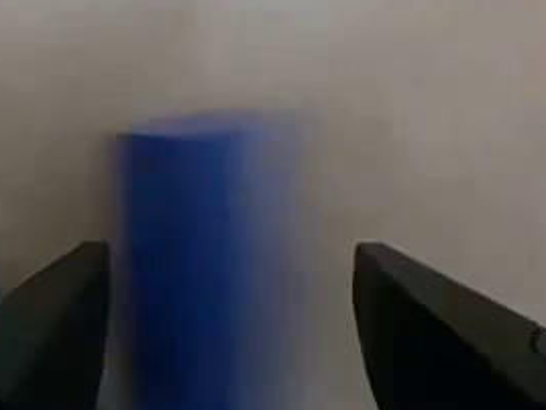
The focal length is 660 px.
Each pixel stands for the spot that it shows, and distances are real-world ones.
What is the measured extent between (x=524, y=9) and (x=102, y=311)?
0.302ft

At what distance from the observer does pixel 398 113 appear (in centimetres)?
12.4

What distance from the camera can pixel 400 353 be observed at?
94 mm

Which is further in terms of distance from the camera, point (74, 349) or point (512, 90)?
point (512, 90)

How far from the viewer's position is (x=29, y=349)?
66mm

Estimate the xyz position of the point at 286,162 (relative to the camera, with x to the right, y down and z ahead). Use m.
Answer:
(0.002, -0.008, 0.121)

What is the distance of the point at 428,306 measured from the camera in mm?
85

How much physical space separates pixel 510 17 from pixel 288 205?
5.3 centimetres

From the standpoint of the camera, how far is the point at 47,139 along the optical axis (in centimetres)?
11.0

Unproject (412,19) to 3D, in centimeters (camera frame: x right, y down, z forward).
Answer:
(2.4, -3.3, 12.1)

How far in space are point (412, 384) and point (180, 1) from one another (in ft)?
0.23

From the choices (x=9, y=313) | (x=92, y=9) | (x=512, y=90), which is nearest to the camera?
(x=9, y=313)

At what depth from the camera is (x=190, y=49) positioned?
11.2 cm

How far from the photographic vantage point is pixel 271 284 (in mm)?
127

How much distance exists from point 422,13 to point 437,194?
3.4 centimetres

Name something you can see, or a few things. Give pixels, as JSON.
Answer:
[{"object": "dark blue bar", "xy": [196, 251]}]

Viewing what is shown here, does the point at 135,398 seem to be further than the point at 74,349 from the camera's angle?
Yes

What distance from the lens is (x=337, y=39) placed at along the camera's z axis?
0.388 ft
